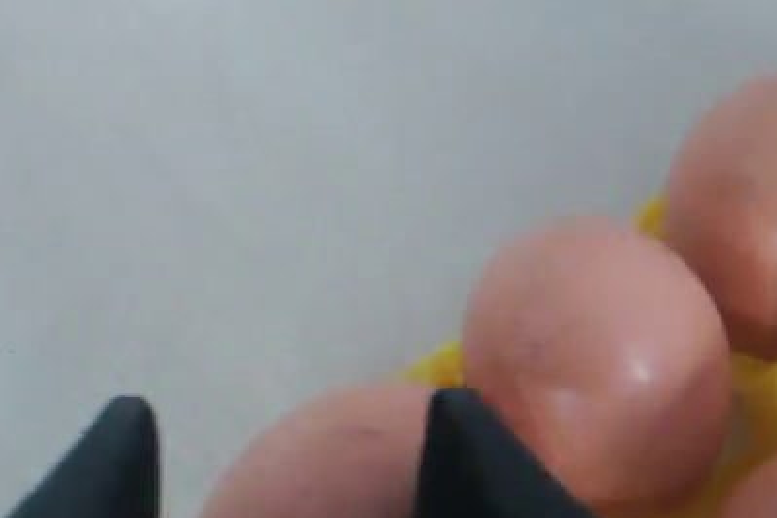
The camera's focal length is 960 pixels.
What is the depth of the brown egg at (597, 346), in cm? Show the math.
Physical size ≈ 4.5 cm
Edge pixels: (505, 248), (711, 468)
Size in pixels = √((711 − 505)² + (468 − 248)²) = 301 px
Distance = focal length × physical size / size in pixels = 960 × 4.5 / 301 = 14.4 cm
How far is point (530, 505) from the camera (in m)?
0.090
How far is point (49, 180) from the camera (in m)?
0.295
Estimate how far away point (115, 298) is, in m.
0.259
